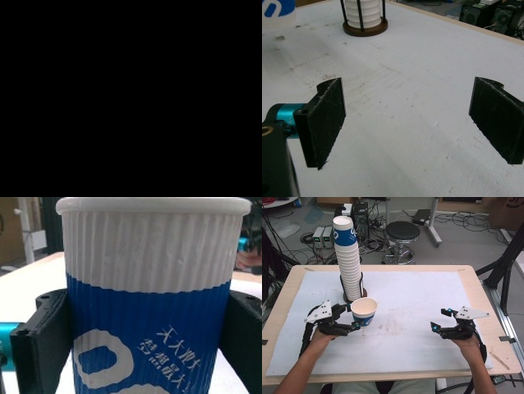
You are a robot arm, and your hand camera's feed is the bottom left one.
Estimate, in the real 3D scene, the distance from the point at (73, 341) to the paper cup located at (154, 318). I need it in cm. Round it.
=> 4 centimeters
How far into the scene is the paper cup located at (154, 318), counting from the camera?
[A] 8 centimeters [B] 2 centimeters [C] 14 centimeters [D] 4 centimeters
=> A
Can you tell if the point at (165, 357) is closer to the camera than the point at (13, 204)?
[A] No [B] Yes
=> B
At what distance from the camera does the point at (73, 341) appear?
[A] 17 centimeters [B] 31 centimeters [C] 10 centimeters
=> C
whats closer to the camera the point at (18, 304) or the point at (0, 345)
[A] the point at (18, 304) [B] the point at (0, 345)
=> B
